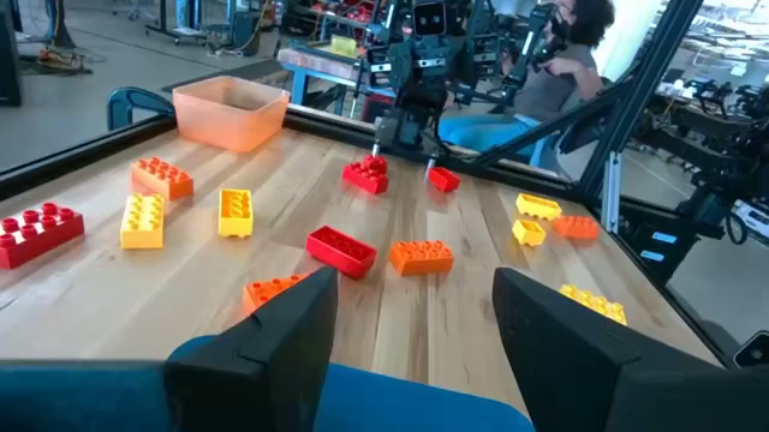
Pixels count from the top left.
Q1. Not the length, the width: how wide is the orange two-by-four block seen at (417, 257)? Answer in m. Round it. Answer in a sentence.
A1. Width-wise, the orange two-by-four block seen at (417, 257) comes in at 0.03m.

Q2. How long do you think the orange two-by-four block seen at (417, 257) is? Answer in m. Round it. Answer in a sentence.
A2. A ruler laid along the orange two-by-four block seen at (417, 257) would read about 0.07m.

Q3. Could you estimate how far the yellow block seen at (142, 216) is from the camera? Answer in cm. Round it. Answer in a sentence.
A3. The depth of the yellow block seen at (142, 216) is 35cm.

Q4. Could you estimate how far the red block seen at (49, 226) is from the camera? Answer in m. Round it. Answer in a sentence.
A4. In camera coordinates, the red block seen at (49, 226) has a depth of 0.31m.

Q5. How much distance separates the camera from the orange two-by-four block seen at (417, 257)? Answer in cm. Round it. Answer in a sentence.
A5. The estimated depth of the orange two-by-four block seen at (417, 257) from the camera is 40cm.

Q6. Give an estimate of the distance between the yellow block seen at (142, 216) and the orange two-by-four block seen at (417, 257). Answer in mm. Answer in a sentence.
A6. As the crow flies, the yellow block seen at (142, 216) to the orange two-by-four block seen at (417, 257) is 263mm.

